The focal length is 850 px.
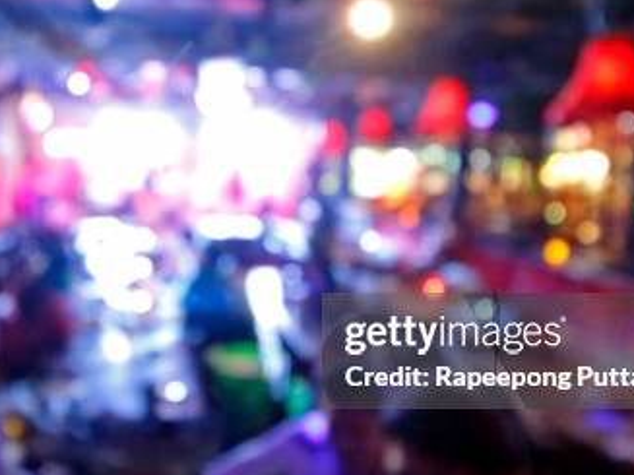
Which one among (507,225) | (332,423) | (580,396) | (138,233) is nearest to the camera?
(580,396)

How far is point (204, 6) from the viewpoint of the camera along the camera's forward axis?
8.85m

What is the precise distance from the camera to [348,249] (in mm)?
12399

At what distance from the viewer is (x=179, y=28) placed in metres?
9.70

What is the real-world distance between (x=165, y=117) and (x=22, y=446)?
6759 mm

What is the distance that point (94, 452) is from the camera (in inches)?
147

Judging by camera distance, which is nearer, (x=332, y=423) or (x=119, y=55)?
(x=332, y=423)

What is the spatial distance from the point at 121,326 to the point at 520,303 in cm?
650

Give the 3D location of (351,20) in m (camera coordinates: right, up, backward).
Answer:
(0.28, 1.77, -6.93)

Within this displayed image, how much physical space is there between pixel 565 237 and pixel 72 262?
921 cm

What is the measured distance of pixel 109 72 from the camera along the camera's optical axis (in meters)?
11.0

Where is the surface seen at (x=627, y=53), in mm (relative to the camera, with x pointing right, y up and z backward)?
(1544, 928, -4453)

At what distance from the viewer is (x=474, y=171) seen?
1671 centimetres

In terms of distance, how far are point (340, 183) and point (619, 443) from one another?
1238 cm

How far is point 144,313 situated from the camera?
8.46m

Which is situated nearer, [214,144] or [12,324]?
[12,324]

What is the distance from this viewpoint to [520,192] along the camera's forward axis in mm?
16111

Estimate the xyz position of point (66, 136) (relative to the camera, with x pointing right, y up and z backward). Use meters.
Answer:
(-3.43, 1.39, -11.31)

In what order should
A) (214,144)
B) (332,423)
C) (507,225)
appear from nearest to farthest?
(332,423), (214,144), (507,225)

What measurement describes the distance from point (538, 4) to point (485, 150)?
7.90m

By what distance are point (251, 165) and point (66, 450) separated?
28.3 ft

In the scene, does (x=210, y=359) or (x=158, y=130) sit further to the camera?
(x=158, y=130)

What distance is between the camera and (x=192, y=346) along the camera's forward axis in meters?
5.71
